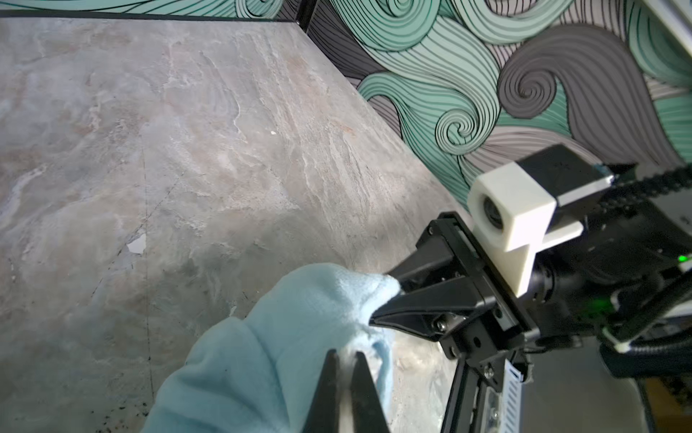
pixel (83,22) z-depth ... 33.2 centimeters.
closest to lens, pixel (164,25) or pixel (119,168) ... Pixel (119,168).
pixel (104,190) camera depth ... 25.3 centimeters.
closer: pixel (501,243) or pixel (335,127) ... Pixel (501,243).
